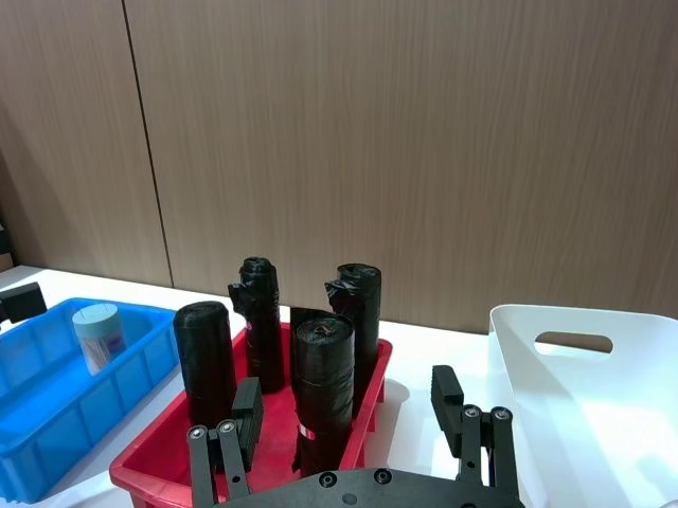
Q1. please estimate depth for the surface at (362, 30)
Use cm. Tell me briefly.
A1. Depth: 52.0 cm.

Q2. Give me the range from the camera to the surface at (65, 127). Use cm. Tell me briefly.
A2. Looks like 71.7 cm.

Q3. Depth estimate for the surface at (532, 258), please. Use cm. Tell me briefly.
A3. Maybe 55.5 cm.

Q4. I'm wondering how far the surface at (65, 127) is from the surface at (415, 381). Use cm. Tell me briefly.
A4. That's roughly 71.3 cm.

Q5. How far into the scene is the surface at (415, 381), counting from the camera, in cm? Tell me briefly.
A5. Approximately 52.0 cm.

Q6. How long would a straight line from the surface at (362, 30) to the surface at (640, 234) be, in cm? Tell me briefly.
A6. Roughly 42.5 cm.

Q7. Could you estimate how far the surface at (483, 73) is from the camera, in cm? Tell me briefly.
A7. That's 49.5 cm.

